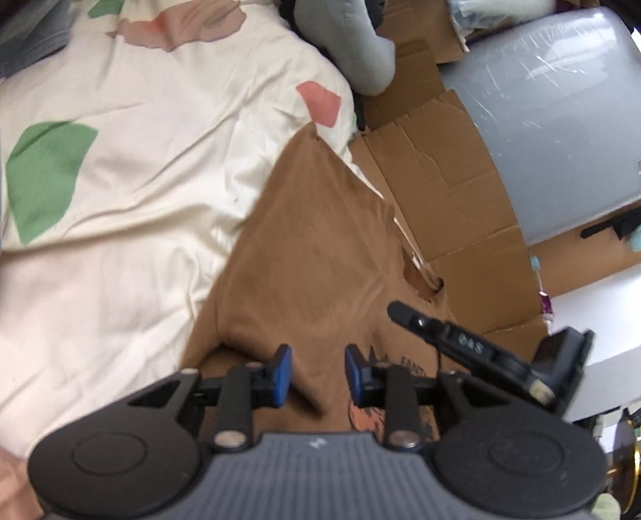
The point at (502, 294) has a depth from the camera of 52 cm.
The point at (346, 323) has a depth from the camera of 24 cm.
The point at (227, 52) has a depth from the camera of 20 cm.
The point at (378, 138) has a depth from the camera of 53 cm.
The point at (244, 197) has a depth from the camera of 21 cm.
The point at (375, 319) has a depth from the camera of 28 cm.
